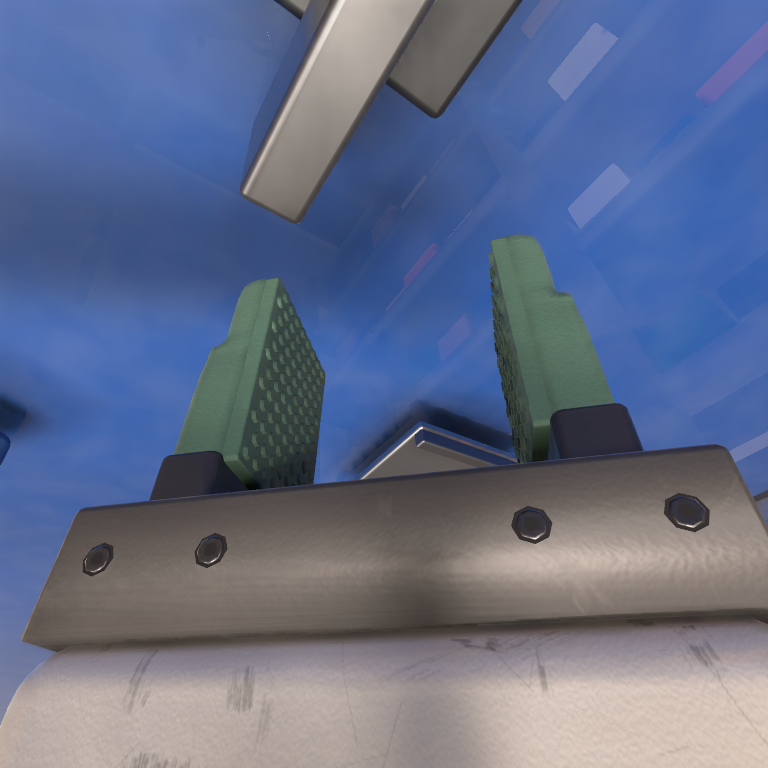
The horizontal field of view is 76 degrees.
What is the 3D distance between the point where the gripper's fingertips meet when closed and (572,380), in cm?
5.9

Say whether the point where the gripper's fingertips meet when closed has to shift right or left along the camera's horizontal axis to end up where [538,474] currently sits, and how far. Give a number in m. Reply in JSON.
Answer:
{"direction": "right", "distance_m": 0.017}

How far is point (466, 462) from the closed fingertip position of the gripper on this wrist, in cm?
26.2

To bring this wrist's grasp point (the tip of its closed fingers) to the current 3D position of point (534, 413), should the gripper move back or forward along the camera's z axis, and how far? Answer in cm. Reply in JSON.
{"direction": "back", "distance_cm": 5.1}

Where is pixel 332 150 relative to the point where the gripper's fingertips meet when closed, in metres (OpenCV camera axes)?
(-0.019, -0.051, 0.016)

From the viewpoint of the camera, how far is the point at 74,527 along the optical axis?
0.076 meters

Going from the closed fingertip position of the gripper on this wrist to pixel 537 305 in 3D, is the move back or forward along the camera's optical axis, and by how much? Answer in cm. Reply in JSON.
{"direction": "back", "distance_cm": 3.6}

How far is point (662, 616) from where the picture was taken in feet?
0.178

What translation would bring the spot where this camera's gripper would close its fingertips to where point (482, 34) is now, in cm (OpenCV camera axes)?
(3.2, -10.7, 4.5)

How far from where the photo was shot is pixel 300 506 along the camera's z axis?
0.228 ft

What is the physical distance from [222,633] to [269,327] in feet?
0.213

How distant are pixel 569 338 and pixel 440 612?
0.173 feet

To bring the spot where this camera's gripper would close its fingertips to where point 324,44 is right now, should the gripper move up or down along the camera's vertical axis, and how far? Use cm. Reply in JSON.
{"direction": "up", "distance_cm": 6.9}

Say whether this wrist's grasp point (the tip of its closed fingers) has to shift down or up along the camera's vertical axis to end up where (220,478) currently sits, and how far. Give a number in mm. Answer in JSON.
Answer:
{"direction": "down", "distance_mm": 34}

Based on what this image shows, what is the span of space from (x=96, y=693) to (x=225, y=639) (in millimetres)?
15

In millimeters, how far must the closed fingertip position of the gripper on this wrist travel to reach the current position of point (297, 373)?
30

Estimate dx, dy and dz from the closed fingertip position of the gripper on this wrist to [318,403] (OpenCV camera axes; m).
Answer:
(-0.021, 0.023, 0.005)

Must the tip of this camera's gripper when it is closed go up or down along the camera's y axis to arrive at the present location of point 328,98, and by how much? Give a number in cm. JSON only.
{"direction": "up", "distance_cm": 6.1}

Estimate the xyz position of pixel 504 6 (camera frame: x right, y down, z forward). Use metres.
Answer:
(0.042, -0.130, 0.170)

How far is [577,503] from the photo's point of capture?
0.201ft
